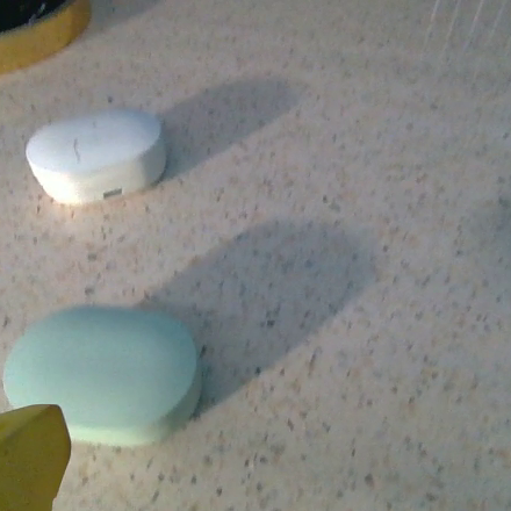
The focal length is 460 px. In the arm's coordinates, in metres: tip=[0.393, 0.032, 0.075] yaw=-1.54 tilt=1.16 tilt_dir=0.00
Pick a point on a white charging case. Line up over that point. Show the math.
White charging case: pixel (107, 153)
Spot straight below the gripper: (281, 498)
Offset right in the image ≈ -0.078 m
Offset up in the image ≈ 0.128 m
Image right, in the arm's axes = (cos(yaw), sin(yaw)) = (cos(-1.54), sin(-1.54)) = (0.031, -1.000)
Image up, in the arm's axes = (-sin(yaw), cos(yaw)) = (1.000, 0.031)
Move = offset right · image right + offset up · image up = -0.078 · (0.031, -1.000) + 0.128 · (1.000, 0.031) = (0.126, 0.082) m
Target = tip + move = (0.393, 0.032) + (0.126, 0.082) = (0.519, 0.114) m
Length of the move = √(0.126² + 0.082²) = 0.150 m
Lined up already (within 0.02 m)? 0.150 ≥ 0.02, so no
